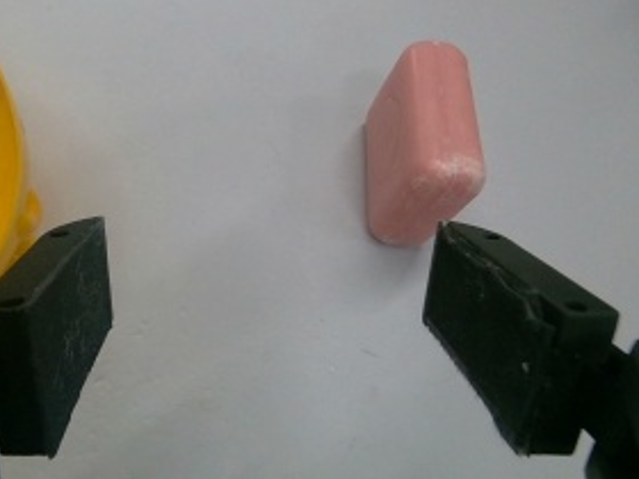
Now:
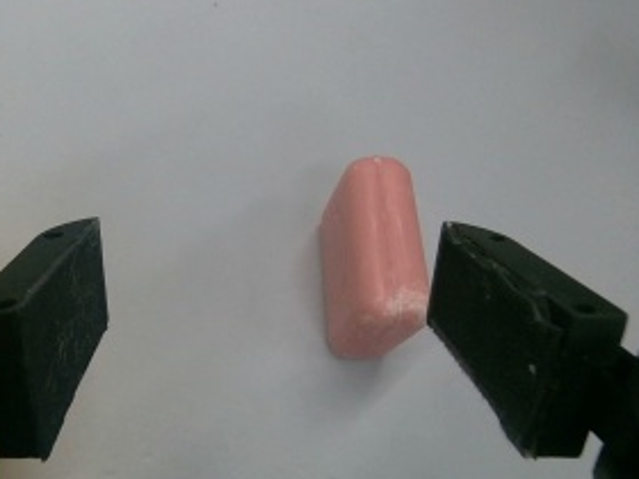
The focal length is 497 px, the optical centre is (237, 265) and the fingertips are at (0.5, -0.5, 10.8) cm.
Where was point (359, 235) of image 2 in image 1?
[414, 107]
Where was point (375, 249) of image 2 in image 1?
[431, 118]
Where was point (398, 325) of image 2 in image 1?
[451, 188]
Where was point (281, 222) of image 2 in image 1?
[325, 117]
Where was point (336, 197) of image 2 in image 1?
[388, 84]
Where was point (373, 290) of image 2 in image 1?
[427, 153]
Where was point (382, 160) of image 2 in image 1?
[440, 44]
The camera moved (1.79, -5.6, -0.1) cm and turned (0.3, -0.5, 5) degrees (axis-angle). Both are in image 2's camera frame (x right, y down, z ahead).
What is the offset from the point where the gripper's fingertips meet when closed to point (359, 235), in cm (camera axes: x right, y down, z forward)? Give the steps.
Match in image 1: (414, 107)
Lens distortion: small
With the camera's turn undone = (414, 107) rotated by (-0.3, 0.5, -5) degrees = (404, 94)
Shift in y = 94 - 235 = -141 px
Pixels from centre = 94 - 265 = -171 px
Depth = (focal length * move down - pixels from centre * move ahead) / shift = (497 * (-5.6) - (-171) * (-0.1)) / (-141) = (-2783.2 - 17.1) / (-141) = -2800.3 / (-141) = 19.9 cm
Right of the camera = (x - centre x) * depth / focal length = (359 - 237) * 19.9 / 497 = 4.9 cm
Down from the camera = (y - centre y) * depth / focal length = (235 - 265) * 19.9 / 497 = -1.2 cm
Offset = (right, down, depth) - fingertips = (4.9, -1.2, 19.9) - (0.5, -0.5, 10.8) = (4.4, -0.7, 9.1) cm
If I closed now, would that point be between the fingertips? no
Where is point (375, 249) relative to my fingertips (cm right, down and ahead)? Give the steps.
Match in image 1: (431, 118)
Lens distortion: small
With the camera's turn undone = (431, 118) rotated by (-0.3, 0.5, -5) degrees = (422, 104)
Shift in y = 104 - 249 = -145 px
Pixels from centre = 104 - 265 = -161 px
Depth = (focal length * move down - pixels from centre * move ahead) / shift = (497 * (-5.6) - (-161) * (-0.1)) / (-145) = (-2783.2 - 16.1) / (-145) = -2799.3 / (-145) = 19.3 cm
Right of the camera = (x - centre x) * depth / focal length = (375 - 237) * 19.3 / 497 = 5.4 cm
Down from the camera = (y - centre y) * depth / focal length = (249 - 265) * 19.3 / 497 = -0.6 cm
Offset = (right, down, depth) - fingertips = (5.4, -0.6, 19.3) - (0.5, -0.5, 10.8) = (4.9, -0.1, 8.5) cm
If I closed now, would that point be between the fingertips? no
